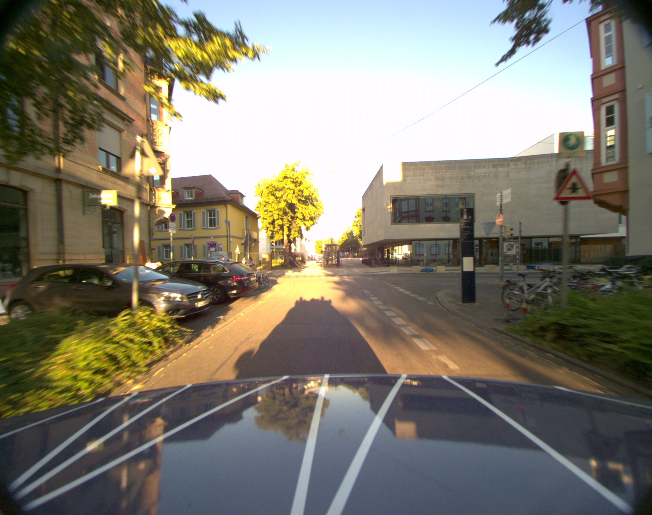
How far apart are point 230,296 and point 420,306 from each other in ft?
20.3

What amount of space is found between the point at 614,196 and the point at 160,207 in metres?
20.1

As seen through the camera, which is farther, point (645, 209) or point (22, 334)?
point (645, 209)

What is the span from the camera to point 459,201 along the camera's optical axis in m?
34.8

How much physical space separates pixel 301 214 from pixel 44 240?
962 inches

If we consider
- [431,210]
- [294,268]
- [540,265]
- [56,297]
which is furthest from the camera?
[431,210]

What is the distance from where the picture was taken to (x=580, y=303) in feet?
12.5

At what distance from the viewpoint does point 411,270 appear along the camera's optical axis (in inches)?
860

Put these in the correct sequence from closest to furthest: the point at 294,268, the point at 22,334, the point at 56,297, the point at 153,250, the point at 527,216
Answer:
the point at 22,334
the point at 56,297
the point at 153,250
the point at 527,216
the point at 294,268

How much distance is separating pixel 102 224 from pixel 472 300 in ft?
48.1

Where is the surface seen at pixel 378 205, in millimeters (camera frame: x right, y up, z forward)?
(5567, 5965, 25016)

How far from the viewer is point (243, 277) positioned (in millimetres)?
7739

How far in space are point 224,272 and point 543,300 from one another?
8.40m

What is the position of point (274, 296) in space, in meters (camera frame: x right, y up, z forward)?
(-2.34, -1.60, 10.11)

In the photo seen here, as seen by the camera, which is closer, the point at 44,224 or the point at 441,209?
the point at 44,224

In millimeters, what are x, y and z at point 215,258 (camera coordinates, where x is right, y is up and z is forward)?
(-10720, 184, 21924)

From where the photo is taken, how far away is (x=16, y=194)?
7342mm

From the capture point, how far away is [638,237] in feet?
25.2

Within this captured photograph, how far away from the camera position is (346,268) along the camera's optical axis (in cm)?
2729

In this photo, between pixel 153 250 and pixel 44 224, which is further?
pixel 153 250

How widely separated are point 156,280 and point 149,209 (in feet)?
28.0

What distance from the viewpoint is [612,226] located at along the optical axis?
2039cm

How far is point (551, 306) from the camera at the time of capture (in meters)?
4.80
